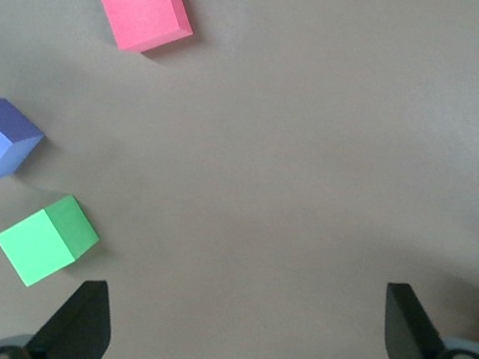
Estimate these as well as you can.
(1) If the hand sits mid-frame, which side of it, left or right, has more room to spare because of the pink block at pixel (144, 5)?
Solution: Right.
(2) Which sideways nudge to the pink block at pixel (144, 5) is the risky one with the green block at pixel (52, 237) nearby, right or left from the camera's view?
Solution: Left.
(3) To keep clear of the green block at pixel (52, 237), which way should the gripper head, left or right, from the camera's view?
Solution: Right.
(4) A scanner reads this picture one horizontal line at a time, beginning with the top line. Which of the pink block at pixel (144, 5) or the green block at pixel (52, 237) does it reach first?
Solution: The pink block.
